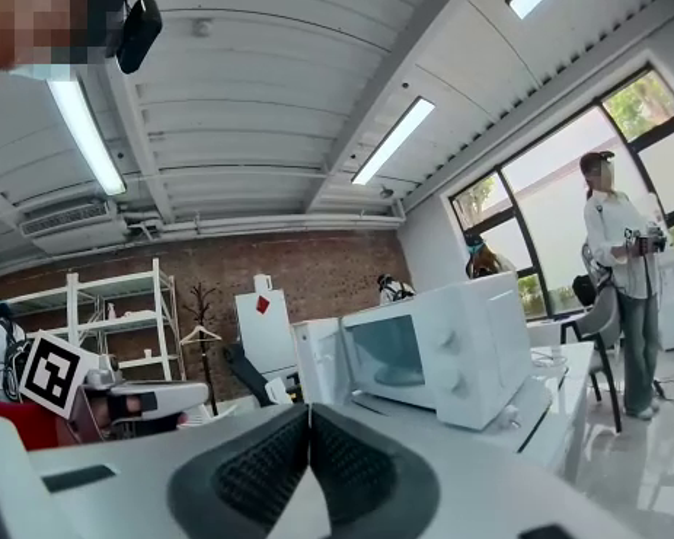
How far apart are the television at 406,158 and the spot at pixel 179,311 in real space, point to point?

The camera can't see the television from here.

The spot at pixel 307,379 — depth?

Its depth is about 0.34 m.

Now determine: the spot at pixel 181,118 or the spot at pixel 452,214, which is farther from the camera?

That would be the spot at pixel 452,214.

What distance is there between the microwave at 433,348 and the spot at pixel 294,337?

That's roughly 0.25 m.

